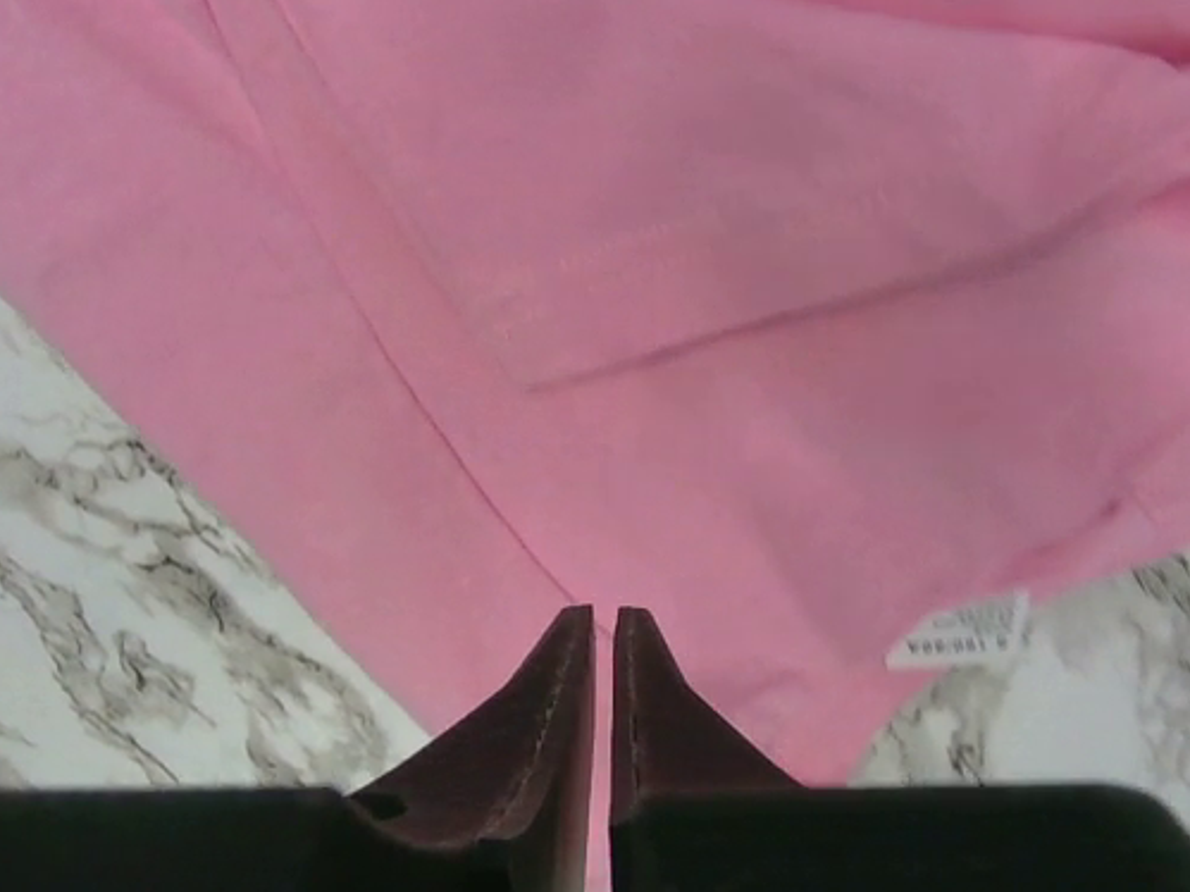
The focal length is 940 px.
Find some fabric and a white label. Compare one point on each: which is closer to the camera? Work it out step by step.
Fabric: pixel (781, 287), depth ≈ 17.7 cm
White label: pixel (959, 635), depth ≈ 21.9 cm
Depths: 17.7 < 21.9
Closer to the camera: fabric
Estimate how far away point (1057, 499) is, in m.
0.19
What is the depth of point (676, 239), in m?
0.18
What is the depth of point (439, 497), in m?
0.22
